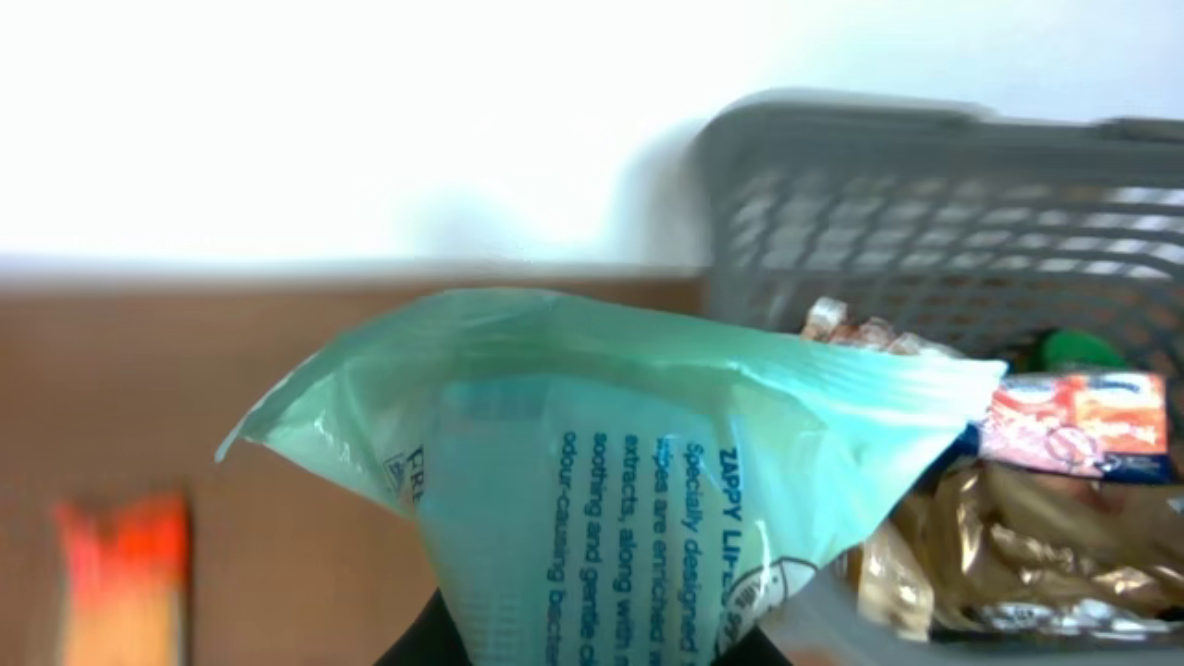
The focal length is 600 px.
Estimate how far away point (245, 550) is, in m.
0.472
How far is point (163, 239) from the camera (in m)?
0.517
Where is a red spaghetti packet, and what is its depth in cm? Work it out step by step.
Pixel: (124, 544)
Endpoints: (68, 583), (188, 579)
Apparent size = √((188 − 68)² + (583 − 579)²) = 120 px
Real size ≈ 8.8 cm
Distance from the camera = focal length × real size ÷ apparent size = 600 × 8.8 ÷ 120 = 44.0 cm
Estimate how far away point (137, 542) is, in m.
0.472
